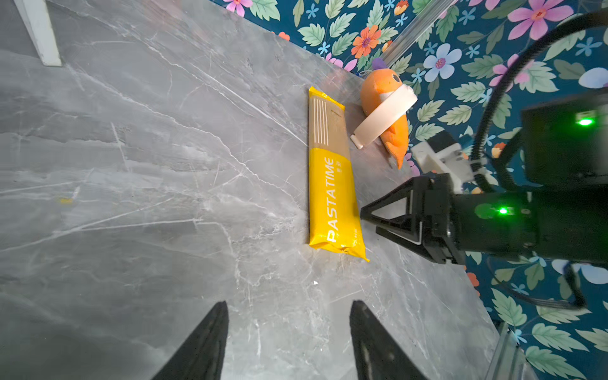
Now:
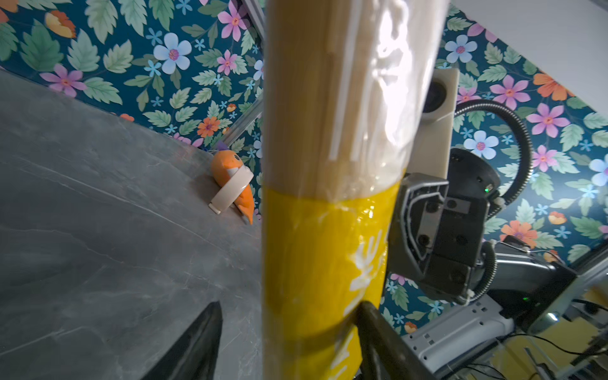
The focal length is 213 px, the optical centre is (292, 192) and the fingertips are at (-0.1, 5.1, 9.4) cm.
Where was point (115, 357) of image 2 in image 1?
[236, 260]
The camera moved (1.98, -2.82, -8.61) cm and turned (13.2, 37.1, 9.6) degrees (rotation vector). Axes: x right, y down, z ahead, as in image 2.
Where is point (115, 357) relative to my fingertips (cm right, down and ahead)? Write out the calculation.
In image 1: (236, 260)
Lens distortion: small
With the camera's turn undone = (236, 260) rotated by (-13.2, -37.1, -9.6) degrees = (22, 417)
Disparity in x = 22 − 115 = -93 px
Pixels from centre = 22 − 292 = -270 px
Depth = (focal length × move right − pixels from centre × move ahead) / disparity = (213 × 1.98 − (-270) × (-8.61)) / (-93) = (421.74 − 2324.7) / (-93) = -1902.96 / (-93) = 20.5 cm
Right of the camera ≈ -17.1 cm
Down from the camera ≈ 15.0 cm
From the fingertips = (right, down, depth) − fingertips = (-17.1, 15.0, 20.5) − (-0.1, 5.1, 9.4) = (-17.0, 9.9, 11.1) cm
Between the fingers? no
